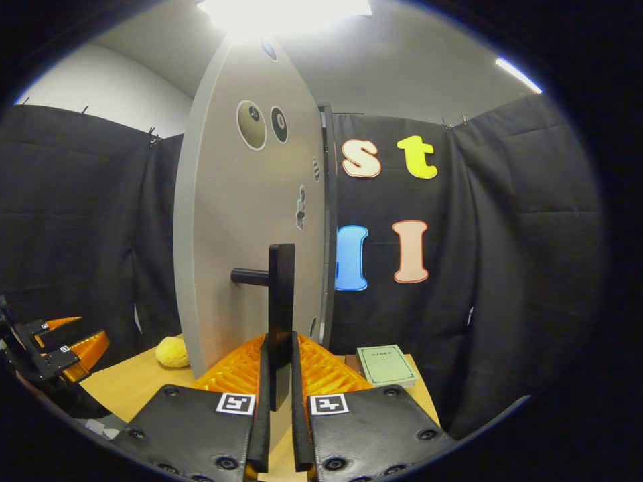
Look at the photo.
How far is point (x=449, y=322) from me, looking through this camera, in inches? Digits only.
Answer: 30.5
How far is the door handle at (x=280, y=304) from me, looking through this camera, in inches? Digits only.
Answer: 4.4
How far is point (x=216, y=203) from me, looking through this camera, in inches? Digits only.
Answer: 4.0
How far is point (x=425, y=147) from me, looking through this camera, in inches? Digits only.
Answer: 34.6
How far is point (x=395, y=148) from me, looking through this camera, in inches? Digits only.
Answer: 34.9
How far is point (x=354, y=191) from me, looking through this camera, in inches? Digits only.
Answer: 34.3
